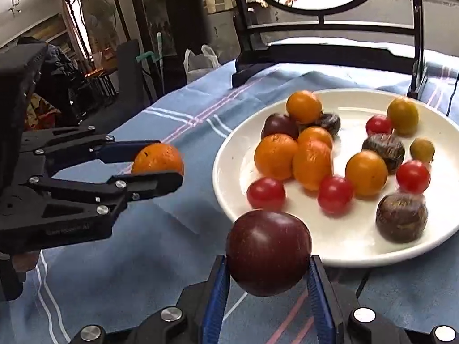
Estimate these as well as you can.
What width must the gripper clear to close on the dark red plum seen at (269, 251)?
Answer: About 3.6 centimeters.
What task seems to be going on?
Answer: Moving fruit with grippers
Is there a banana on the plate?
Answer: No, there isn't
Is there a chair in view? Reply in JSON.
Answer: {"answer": "yes"}
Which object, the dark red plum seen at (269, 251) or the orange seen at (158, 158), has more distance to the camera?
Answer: The orange.
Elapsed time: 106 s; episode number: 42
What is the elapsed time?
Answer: 106 s
